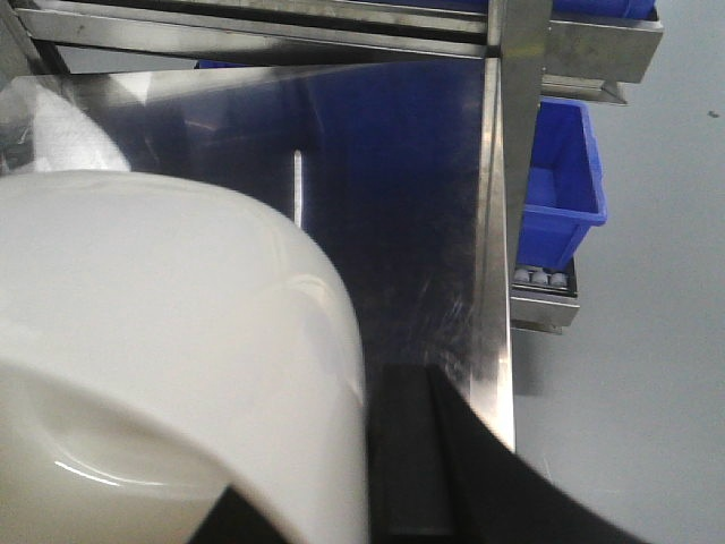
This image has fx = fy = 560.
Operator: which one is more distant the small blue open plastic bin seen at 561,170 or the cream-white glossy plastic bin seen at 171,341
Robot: The small blue open plastic bin.
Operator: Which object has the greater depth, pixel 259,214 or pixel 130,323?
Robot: Pixel 259,214.
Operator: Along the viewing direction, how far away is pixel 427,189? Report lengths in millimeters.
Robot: 460 mm.
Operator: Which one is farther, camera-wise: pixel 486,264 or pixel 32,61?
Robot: Pixel 32,61.
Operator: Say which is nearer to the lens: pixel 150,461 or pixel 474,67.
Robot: Pixel 150,461.
